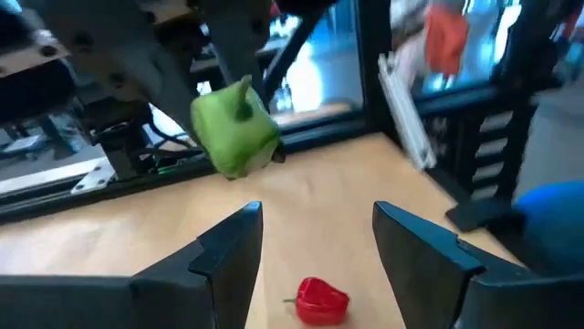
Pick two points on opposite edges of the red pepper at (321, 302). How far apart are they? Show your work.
Physical size ≈ 3.3 cm
Edge pixels: (297, 296), (346, 310)
Apparent size = √((346 − 297)² + (310 − 296)²) = 51 px
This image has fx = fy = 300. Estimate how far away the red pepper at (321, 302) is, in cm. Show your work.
Distance from the camera = focal length × physical size / apparent size = 300 × 3.3 / 51 = 19.4 cm
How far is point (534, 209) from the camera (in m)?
0.259
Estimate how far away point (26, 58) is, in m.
0.116
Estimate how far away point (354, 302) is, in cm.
21.0
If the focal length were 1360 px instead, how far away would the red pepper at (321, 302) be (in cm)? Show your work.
Distance from the camera = focal length × physical size / apparent size = 1360 × 3.3 / 51 = 88.0 cm
